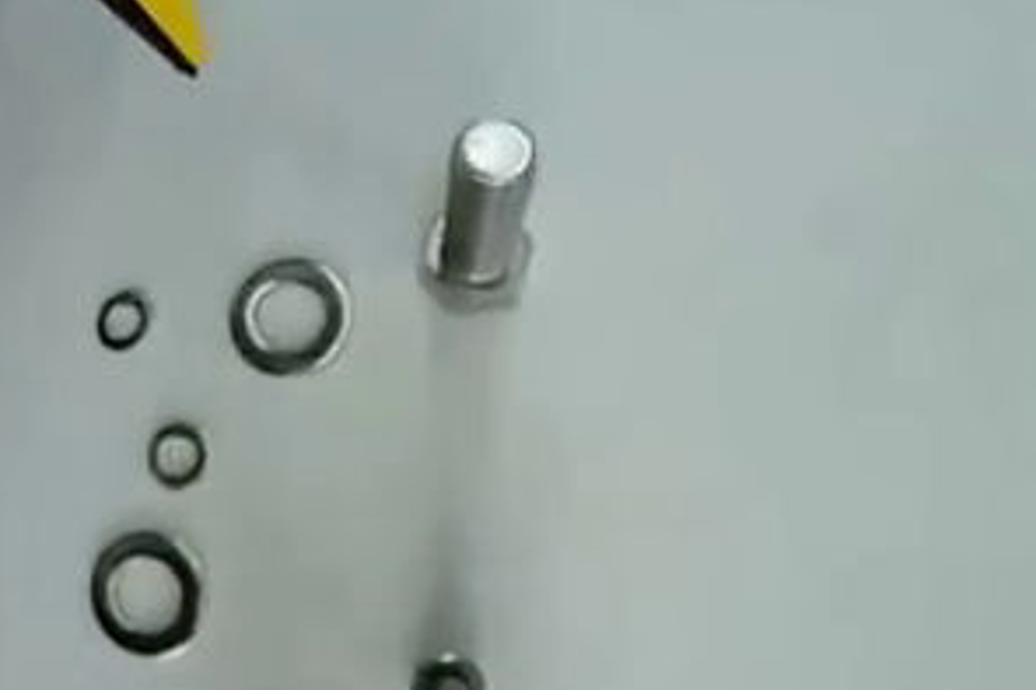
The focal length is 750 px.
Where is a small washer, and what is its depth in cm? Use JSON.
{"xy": [288, 274], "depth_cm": 21.3}
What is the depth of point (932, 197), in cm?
22.7
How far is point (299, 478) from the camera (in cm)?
20.3
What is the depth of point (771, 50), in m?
0.236
